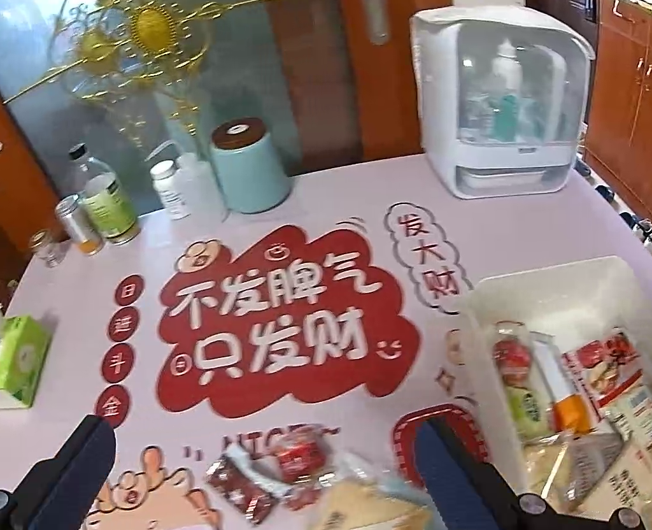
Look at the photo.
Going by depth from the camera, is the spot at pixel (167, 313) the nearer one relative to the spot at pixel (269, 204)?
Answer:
yes
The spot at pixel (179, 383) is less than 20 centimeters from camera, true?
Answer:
no
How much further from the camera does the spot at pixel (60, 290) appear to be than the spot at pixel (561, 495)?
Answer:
30.6 centimeters
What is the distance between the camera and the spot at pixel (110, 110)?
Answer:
55.8 centimeters
